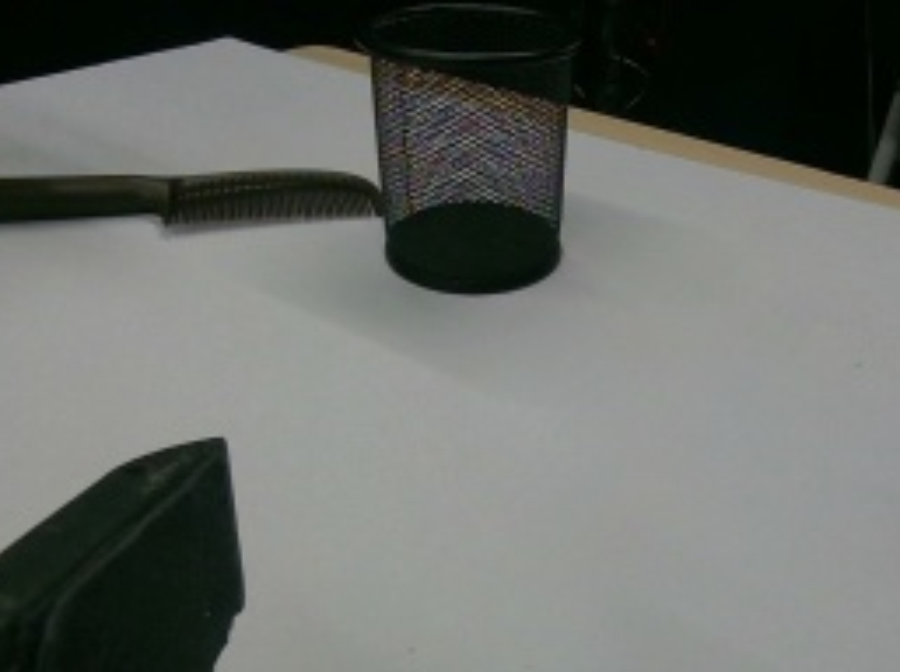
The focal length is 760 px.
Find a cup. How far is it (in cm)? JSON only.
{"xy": [471, 61], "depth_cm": 26.8}
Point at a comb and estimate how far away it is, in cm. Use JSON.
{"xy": [274, 194], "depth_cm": 38.2}
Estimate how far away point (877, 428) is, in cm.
27.2
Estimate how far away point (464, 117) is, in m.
0.284
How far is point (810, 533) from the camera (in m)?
0.231
